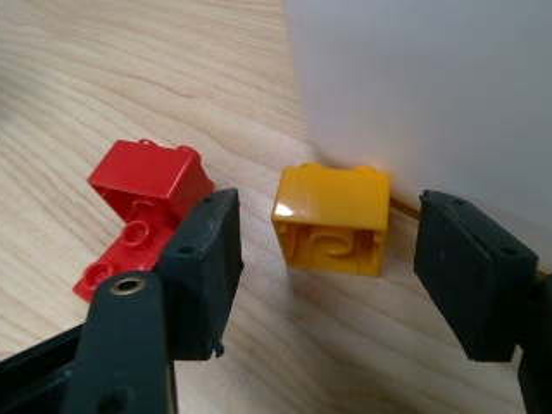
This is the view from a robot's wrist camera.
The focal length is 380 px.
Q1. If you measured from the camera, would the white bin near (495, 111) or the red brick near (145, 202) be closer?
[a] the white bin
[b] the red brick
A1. a

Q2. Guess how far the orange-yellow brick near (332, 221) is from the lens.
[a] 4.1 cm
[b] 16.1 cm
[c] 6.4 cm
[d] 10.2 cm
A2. d

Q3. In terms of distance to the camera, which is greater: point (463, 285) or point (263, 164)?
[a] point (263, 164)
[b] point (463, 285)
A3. a

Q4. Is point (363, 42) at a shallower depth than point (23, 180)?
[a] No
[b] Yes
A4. b

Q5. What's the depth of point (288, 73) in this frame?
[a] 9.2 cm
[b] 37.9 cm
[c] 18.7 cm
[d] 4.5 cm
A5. c

